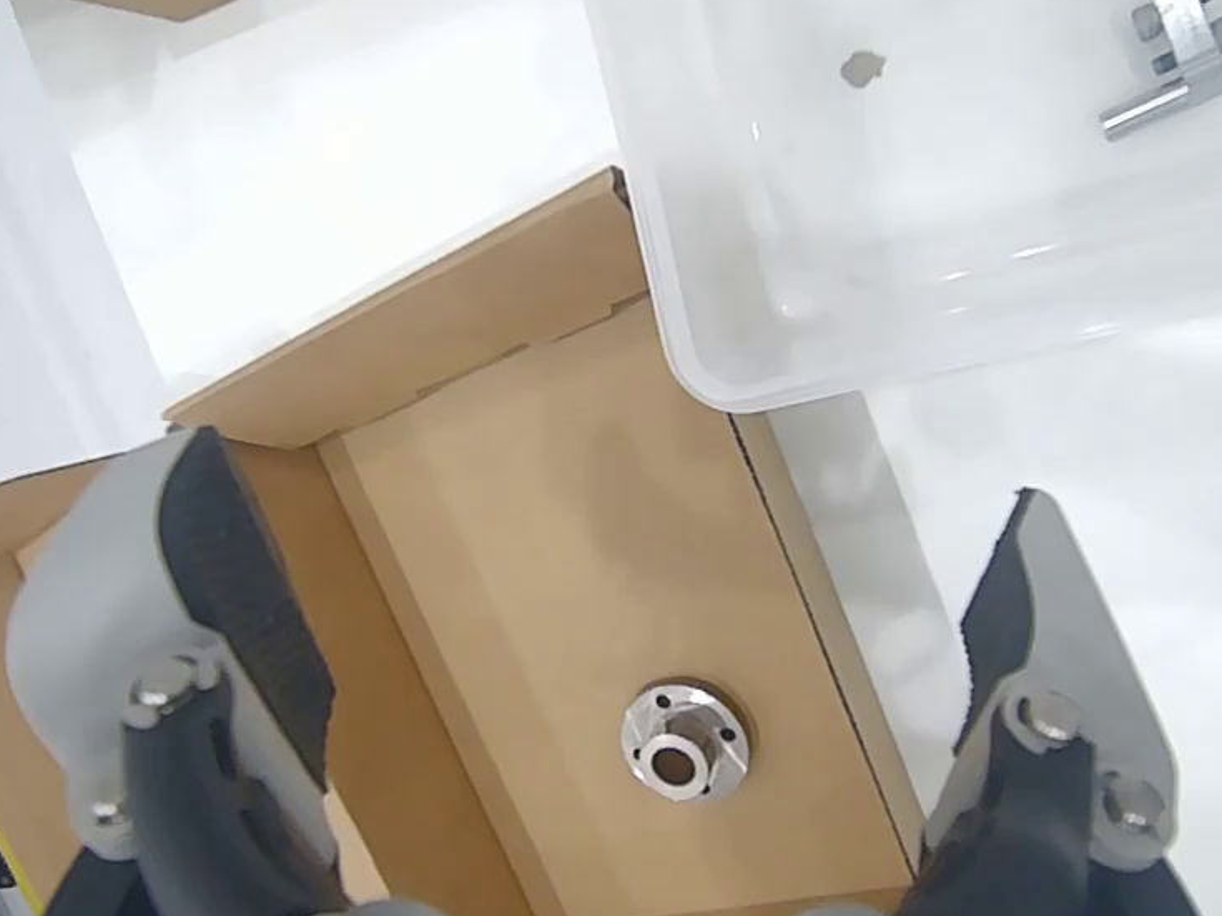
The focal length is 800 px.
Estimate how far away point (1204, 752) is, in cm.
27.2
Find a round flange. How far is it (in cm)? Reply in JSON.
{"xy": [680, 737], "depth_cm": 31.2}
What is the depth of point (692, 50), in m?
0.273
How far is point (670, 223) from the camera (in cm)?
21.2
